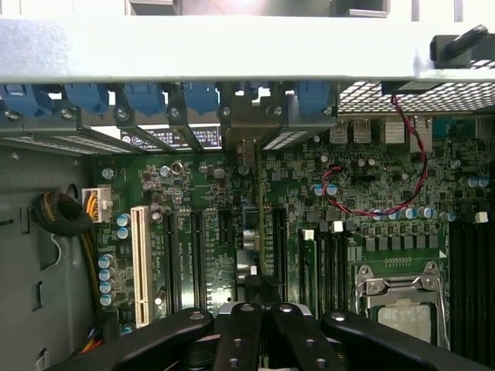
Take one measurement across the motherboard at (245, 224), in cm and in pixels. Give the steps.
Physical size ~ 26.4 cm
Opposite edges: (111, 219), (449, 233)
Size in the image = sqrt((449 - 111)**2 + (233 - 219)**2) = 338 px
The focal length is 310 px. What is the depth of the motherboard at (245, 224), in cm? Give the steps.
Distance from the camera = focal length * physical size / size in the image = 310 * 26.4 / 338 = 24.2 cm
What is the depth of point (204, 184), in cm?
22.9
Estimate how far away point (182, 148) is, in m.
0.220
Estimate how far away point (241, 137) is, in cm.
15.0
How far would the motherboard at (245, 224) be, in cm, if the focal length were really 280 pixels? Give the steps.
Distance from the camera = focal length * physical size / size in the image = 280 * 26.4 / 338 = 21.9 cm
